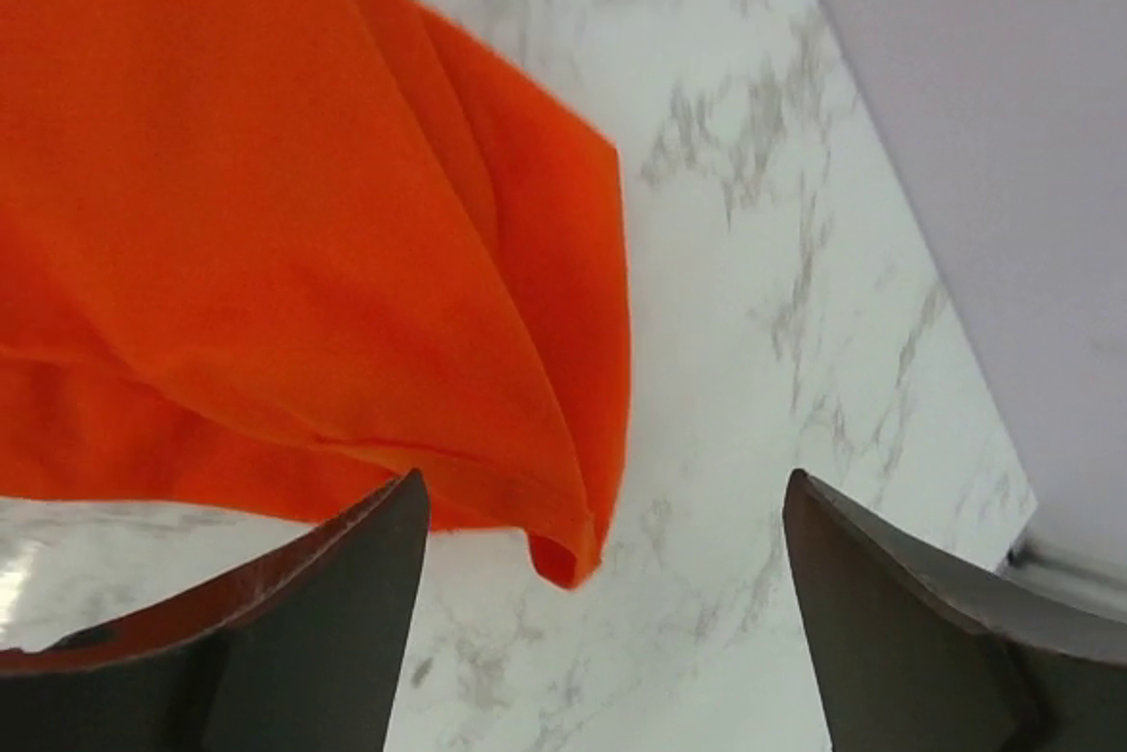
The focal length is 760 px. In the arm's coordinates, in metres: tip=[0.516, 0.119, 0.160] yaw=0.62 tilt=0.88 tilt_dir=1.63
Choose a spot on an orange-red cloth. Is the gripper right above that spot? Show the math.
Orange-red cloth: at (314, 245)
Spot straight below the gripper: (432, 425)
Error right in the image ≈ -0.030 m
Error up in the image ≈ 0.053 m
Image right, in the arm's axes = (cos(yaw), sin(yaw)) = (cos(0.62), sin(0.62)) = (0.814, 0.581)
Image up, in the arm's axes = (-sin(yaw), cos(yaw)) = (-0.581, 0.814)
Move = error right × image right + error up × image up = -0.030 × (0.814, 0.581) + 0.053 × (-0.581, 0.814) = (-0.055, 0.026) m
New position = tip + move = (0.516, 0.119) + (-0.055, 0.026) = (0.461, 0.145) m
Distance to move = √((-0.055)² + 0.026²) = 0.061 m
Lined up (within 0.02 m)? 0.061 ≥ 0.02, so no
